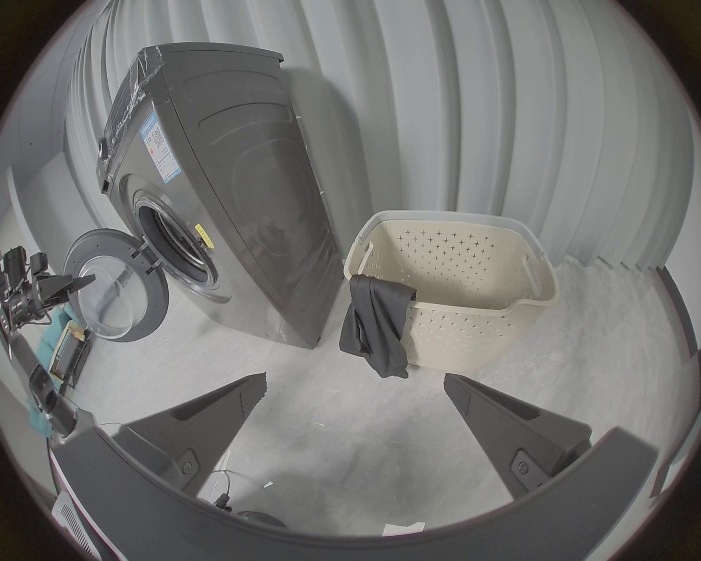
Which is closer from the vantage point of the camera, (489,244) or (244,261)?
(244,261)

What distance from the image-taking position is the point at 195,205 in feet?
0.82

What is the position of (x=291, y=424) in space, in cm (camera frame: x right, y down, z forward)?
(-17.6, 43.0, 46.6)

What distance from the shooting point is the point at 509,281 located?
1.304ft

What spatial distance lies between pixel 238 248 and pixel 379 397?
0.51m

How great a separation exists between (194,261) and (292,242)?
41.2 centimetres

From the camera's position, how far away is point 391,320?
1.059ft

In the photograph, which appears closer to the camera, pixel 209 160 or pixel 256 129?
pixel 209 160

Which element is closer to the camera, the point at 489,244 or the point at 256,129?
the point at 256,129

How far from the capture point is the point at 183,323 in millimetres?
877

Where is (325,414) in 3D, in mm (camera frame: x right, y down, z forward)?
(-74, 388, 475)

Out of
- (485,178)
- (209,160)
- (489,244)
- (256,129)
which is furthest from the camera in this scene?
(485,178)

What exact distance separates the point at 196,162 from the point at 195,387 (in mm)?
846

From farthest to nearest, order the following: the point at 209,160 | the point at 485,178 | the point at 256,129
the point at 485,178
the point at 256,129
the point at 209,160

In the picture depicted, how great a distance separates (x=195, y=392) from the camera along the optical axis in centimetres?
57.3

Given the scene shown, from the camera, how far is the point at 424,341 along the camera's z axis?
0.39 meters

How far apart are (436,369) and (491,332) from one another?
0.813ft

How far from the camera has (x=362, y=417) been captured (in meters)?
0.45

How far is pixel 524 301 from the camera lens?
0.738 feet

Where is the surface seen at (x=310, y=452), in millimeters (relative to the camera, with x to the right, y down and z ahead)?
(-111, 475, 404)

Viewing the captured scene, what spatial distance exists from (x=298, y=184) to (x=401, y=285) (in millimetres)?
401

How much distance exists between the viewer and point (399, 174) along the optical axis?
2.048ft

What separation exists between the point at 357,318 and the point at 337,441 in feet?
1.23
